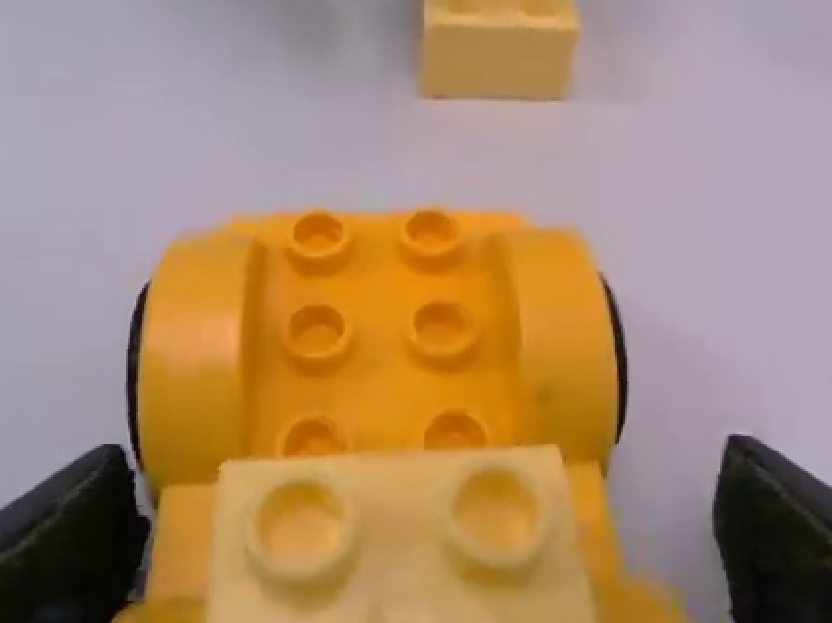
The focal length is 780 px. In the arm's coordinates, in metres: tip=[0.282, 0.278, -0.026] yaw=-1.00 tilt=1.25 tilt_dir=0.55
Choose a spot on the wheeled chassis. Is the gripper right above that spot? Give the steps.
Wheeled chassis: pixel (379, 312)
Spot straight below the gripper: (427, 483)
Offset right in the image ~ -0.007 m
Offset up in the image ~ 0.019 m
Image right, in the arm's axes = (cos(yaw), sin(yaw)) = (cos(-1.00), sin(-1.00)) = (0.540, -0.841)
Image up, in the arm's axes = (-sin(yaw), cos(yaw)) = (0.841, 0.540)
Move = offset right * image right + offset up * image up = -0.007 * (0.540, -0.841) + 0.019 * (0.841, 0.540) = (0.012, 0.016) m
New position = tip + move = (0.282, 0.278) + (0.012, 0.016) = (0.294, 0.294) m
Length of the move = sqrt(0.012**2 + 0.016**2) = 0.02000 m
Lined up (within 0.02 m)? 0.02000 >= 0.02, so no
